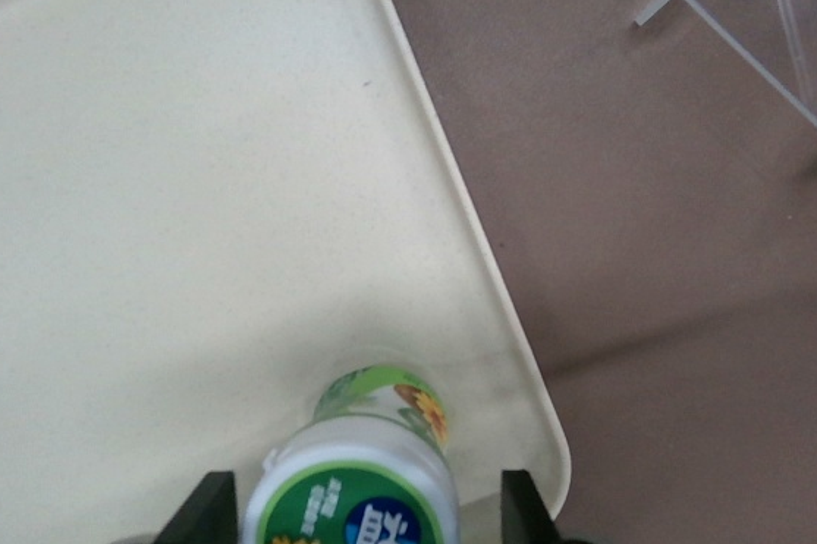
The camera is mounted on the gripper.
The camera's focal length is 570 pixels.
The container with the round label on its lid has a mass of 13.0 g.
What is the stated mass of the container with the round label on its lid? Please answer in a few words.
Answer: 13.0 g
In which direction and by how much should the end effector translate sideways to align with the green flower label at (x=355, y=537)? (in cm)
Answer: 0.3 left
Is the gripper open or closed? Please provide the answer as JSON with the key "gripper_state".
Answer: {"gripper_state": "open"}
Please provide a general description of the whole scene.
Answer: A pale, cream-coloured tray with a raised rim and a rounded corner rests on a brownish surface. A white container with a green round label on its lid stands on the tray between two dark gripper fingers. Part of a clear, transparent object is visible in the upper right corner.
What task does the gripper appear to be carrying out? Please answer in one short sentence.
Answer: The gripper appears to be picking up or setting down a container on a tray.
